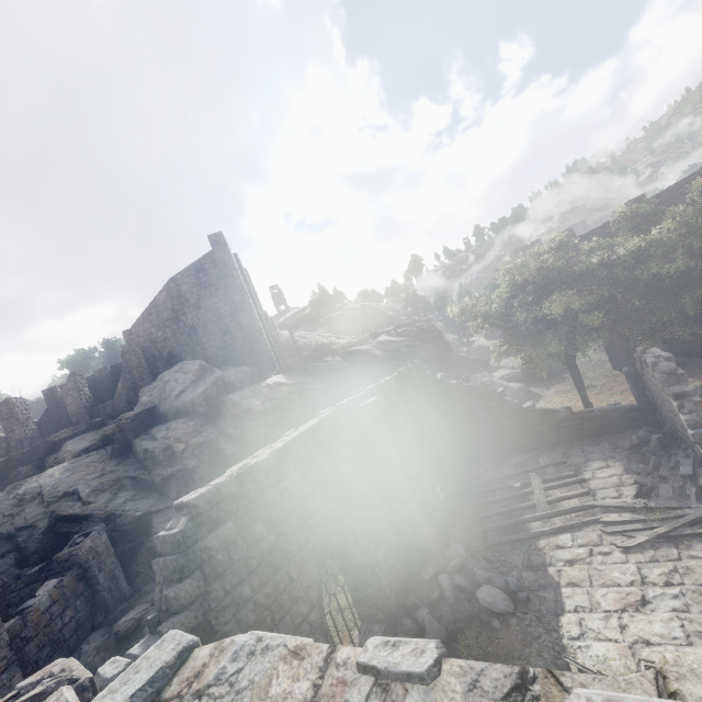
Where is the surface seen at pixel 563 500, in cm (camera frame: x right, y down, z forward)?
(809, 571, 1338)

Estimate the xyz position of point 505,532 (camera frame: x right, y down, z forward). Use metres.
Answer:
(5.72, 6.74, 13.04)

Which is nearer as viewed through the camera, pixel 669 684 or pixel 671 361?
pixel 669 684

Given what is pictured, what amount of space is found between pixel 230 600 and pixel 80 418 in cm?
2774

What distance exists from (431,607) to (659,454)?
10.5 meters

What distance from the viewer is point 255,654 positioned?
2.10 metres

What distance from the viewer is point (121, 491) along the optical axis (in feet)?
63.2

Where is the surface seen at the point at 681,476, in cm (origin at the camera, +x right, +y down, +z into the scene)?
(1086, 412, 1152)

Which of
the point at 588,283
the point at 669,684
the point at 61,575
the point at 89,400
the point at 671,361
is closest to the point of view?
the point at 669,684

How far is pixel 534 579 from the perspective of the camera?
10500 mm

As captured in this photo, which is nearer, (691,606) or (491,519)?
(691,606)

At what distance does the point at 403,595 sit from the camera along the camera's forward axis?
1115cm

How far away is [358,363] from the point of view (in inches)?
1094

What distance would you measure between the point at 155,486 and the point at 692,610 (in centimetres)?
2185

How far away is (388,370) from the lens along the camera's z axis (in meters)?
27.2

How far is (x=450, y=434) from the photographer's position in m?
19.4

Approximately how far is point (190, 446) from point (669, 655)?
2139 cm

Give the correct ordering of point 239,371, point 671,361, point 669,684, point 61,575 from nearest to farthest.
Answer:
point 669,684 < point 671,361 < point 61,575 < point 239,371

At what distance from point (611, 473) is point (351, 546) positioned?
447 inches

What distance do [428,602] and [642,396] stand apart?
1367 centimetres

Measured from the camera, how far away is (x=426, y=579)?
36.7ft

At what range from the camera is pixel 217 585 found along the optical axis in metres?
6.70

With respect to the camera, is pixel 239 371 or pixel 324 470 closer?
pixel 324 470
